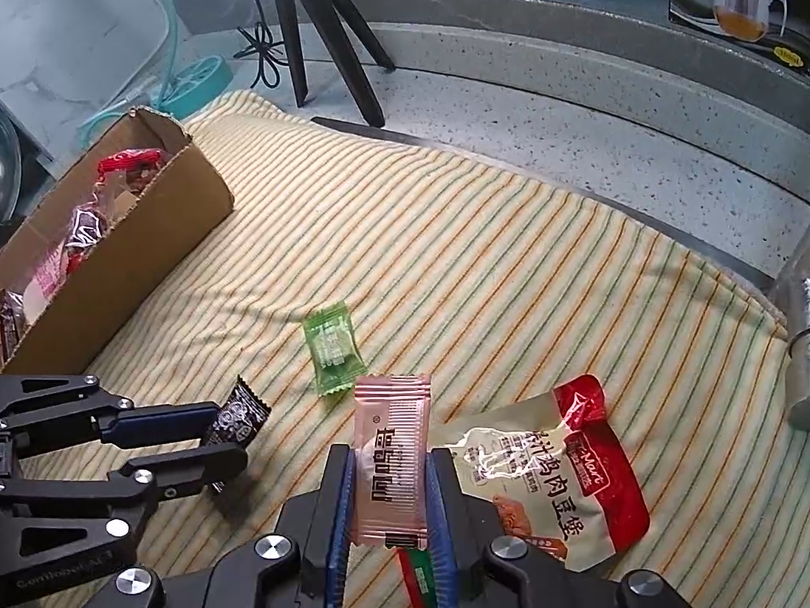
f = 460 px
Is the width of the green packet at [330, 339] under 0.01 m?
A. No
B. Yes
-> A. No
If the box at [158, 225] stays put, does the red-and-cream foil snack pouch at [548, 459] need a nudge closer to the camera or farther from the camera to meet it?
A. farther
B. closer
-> A. farther
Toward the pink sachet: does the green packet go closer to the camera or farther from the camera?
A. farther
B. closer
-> B. closer
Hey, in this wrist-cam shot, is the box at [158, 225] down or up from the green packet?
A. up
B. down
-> A. up
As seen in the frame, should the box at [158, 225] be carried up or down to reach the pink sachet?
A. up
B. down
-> B. down
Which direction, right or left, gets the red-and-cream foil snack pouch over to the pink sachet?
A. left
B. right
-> A. left
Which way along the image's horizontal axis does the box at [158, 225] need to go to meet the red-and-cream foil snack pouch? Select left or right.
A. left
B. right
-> B. right
